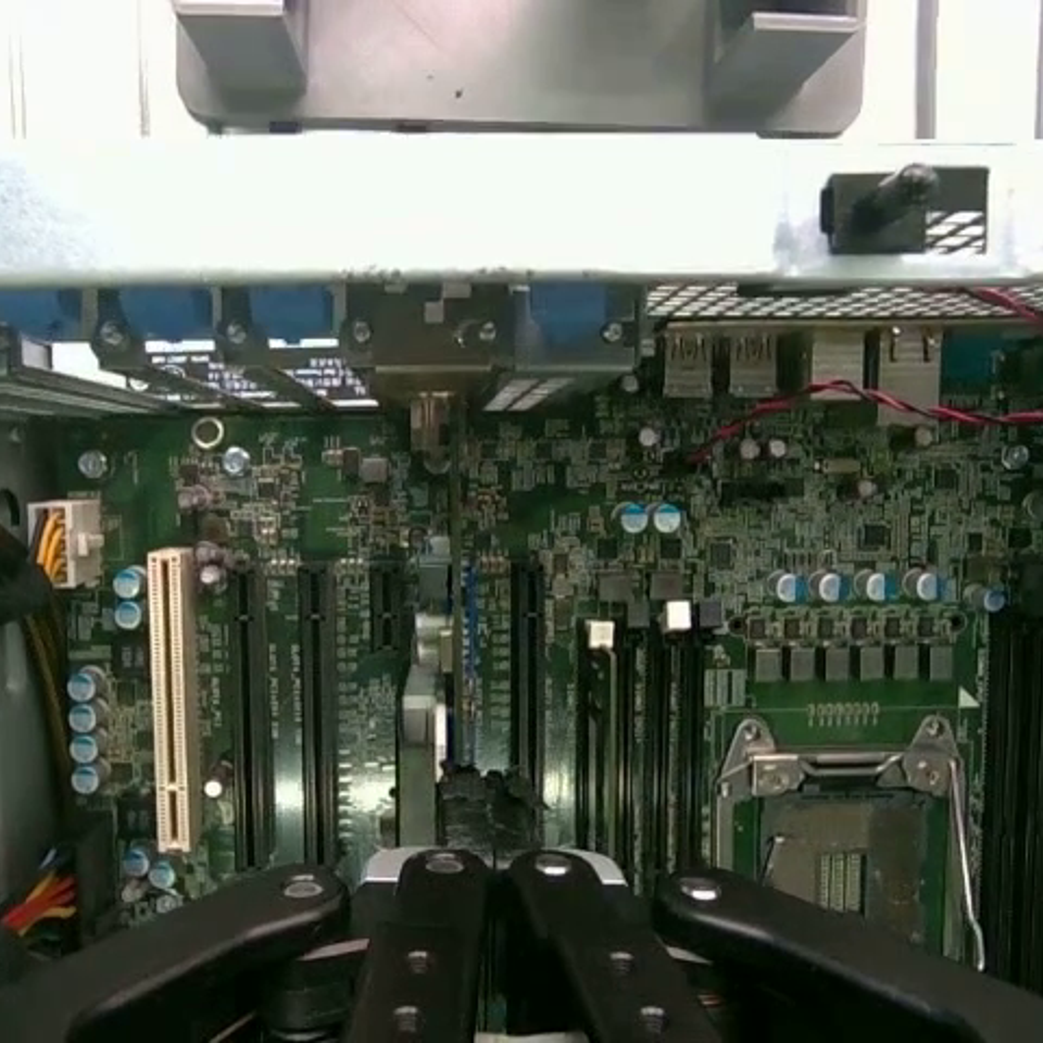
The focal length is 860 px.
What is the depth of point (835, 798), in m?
0.26
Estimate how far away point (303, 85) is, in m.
0.25
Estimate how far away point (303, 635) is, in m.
0.25
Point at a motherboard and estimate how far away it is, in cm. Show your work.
Pixel: (600, 629)
Edges: (68, 610), (1019, 656)
Apparent size = sqrt((1019 - 68)**2 + (656 - 610)**2) = 952 px
True size ~ 28.2 cm
Distance = focal length * true size / apparent size = 860 * 28.2 / 952 = 25.5 cm
